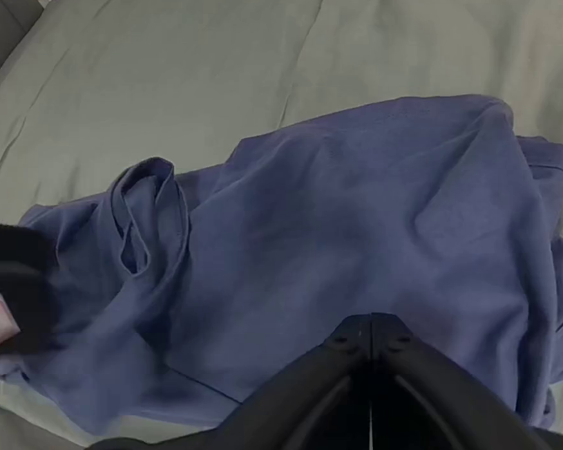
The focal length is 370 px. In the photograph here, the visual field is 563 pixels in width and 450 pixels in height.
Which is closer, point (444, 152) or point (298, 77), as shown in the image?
point (444, 152)

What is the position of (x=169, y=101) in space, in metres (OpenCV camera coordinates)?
(-0.103, -0.105, 0.309)

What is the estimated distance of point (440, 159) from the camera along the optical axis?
170mm

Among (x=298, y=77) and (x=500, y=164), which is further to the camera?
(x=298, y=77)

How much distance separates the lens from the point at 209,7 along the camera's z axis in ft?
1.212

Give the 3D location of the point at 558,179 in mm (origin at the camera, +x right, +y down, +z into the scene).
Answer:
(132, -18, 140)

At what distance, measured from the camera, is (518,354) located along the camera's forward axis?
0.412ft

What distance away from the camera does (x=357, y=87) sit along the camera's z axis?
22.9 cm

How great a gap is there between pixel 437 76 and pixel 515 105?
0.181ft

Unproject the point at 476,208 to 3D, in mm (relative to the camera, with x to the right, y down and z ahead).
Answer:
(89, -6, 151)

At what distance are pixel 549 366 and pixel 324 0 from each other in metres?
0.326

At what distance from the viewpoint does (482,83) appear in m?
0.191

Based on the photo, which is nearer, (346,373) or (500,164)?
(346,373)

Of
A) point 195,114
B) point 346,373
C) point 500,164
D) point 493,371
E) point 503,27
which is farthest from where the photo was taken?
point 195,114

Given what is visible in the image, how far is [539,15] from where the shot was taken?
19.2 cm

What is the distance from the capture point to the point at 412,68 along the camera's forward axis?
8.55 inches

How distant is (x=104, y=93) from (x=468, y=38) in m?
0.378

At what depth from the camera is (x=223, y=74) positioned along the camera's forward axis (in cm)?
29.3

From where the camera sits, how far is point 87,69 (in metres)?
0.438

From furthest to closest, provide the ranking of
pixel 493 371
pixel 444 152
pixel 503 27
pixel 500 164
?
pixel 503 27
pixel 444 152
pixel 500 164
pixel 493 371

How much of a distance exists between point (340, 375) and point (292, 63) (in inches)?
9.57

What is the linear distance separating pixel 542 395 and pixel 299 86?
23.9cm

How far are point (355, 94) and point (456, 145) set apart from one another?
0.085 m
